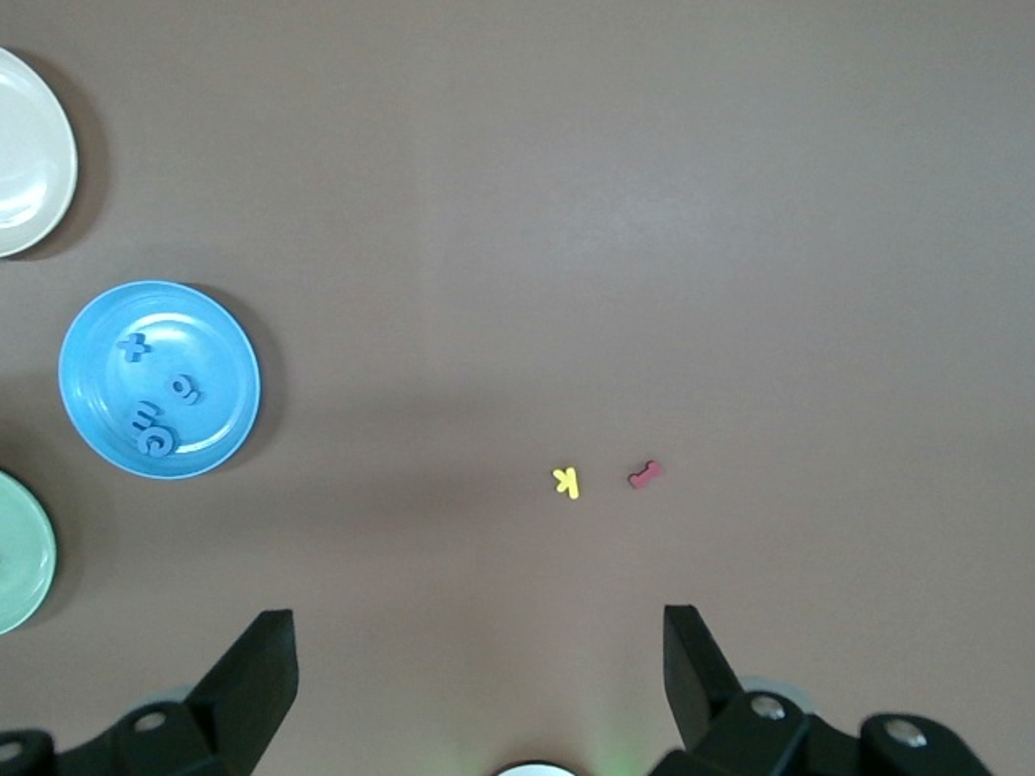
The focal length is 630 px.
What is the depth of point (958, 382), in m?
0.64
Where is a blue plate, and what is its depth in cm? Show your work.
Pixel: (211, 348)
Endpoints: (86, 306), (234, 453)
Size in the image = sqrt((234 - 86)^2 + (453 - 306)^2) = 209 px
Physical size ≈ 20.0 cm
Distance = focal length * physical size / size in the image = 630 * 20.0 / 209 = 60.3 cm
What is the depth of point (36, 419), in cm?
64.7
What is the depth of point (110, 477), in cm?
65.7
